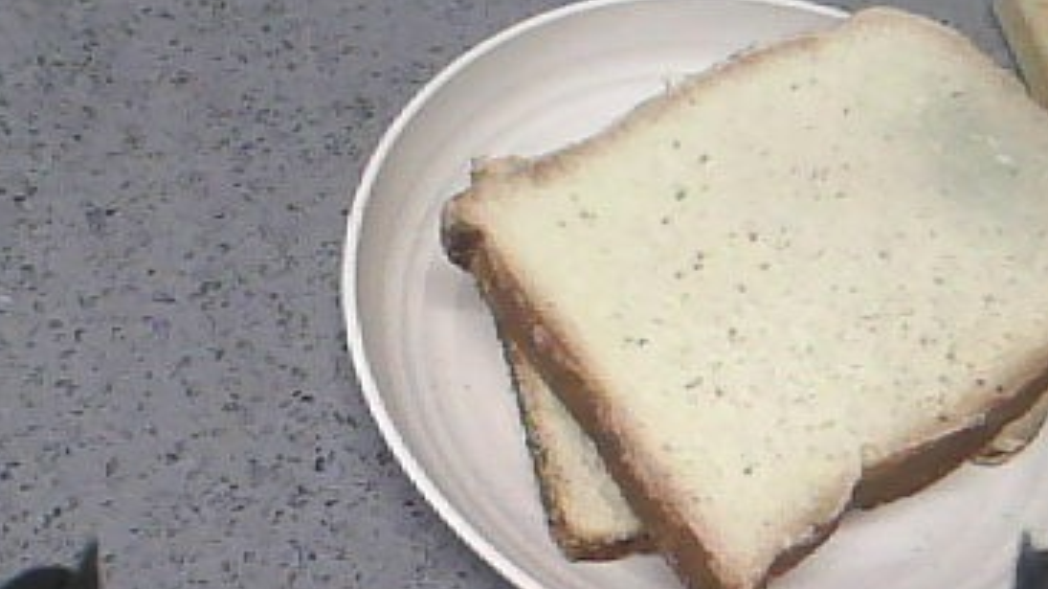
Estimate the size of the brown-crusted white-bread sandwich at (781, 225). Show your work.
Real size ≈ 10.6 cm
Edge pixels: (681, 83), (951, 466)
Size in pixels = sqrt((951 - 681)^2 + (466 - 83)^2) = 469 px
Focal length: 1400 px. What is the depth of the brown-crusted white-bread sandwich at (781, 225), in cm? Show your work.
Depth = focal length * real size / size in pixels = 1400 * 10.6 / 469 = 31.6 cm
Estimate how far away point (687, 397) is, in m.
0.29
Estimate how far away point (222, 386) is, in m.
0.33
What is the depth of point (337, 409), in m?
0.33
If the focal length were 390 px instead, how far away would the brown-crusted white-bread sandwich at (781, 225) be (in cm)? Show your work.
Depth = focal length * real size / size in pixels = 390 * 10.6 / 469 = 8.8 cm
